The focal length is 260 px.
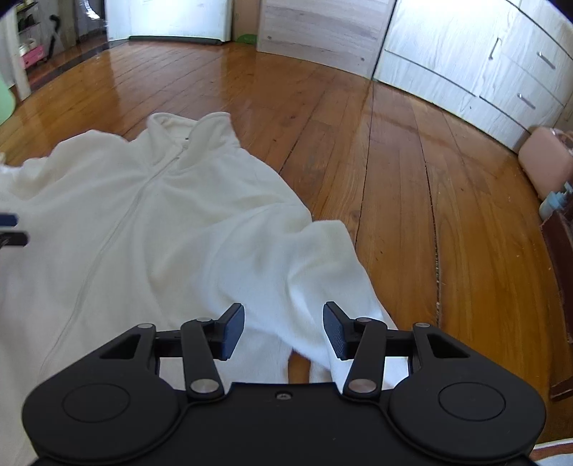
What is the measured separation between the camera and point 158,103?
491 millimetres

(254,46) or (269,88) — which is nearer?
(269,88)

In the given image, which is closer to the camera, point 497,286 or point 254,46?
point 497,286

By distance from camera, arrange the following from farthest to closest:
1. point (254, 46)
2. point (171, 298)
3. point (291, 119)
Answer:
point (254, 46) > point (291, 119) > point (171, 298)

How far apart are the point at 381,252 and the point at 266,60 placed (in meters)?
0.762

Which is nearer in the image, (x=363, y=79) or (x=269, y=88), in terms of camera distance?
(x=269, y=88)

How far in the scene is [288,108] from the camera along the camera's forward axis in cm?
52.1

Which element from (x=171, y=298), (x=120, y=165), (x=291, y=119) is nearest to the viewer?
(x=171, y=298)

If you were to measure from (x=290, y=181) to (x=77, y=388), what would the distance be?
374 mm

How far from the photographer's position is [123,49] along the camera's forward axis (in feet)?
2.682

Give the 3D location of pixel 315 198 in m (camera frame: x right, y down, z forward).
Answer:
(0.043, -0.074, 0.374)

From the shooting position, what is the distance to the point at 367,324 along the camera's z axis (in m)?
0.092

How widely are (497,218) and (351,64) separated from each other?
69.1 centimetres

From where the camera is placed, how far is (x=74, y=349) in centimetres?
19.4

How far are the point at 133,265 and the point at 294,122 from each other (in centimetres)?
40.3

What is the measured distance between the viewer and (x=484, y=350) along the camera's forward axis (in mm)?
272

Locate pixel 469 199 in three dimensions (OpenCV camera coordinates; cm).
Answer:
(38.0, -10.5, 44.8)

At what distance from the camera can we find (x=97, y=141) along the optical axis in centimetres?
34.5

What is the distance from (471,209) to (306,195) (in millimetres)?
344

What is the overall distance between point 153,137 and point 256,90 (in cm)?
31.3

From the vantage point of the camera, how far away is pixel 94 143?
13.39 inches

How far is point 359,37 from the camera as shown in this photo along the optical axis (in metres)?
0.652

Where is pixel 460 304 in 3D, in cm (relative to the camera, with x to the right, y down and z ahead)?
(24.3, 7.5, 30.8)
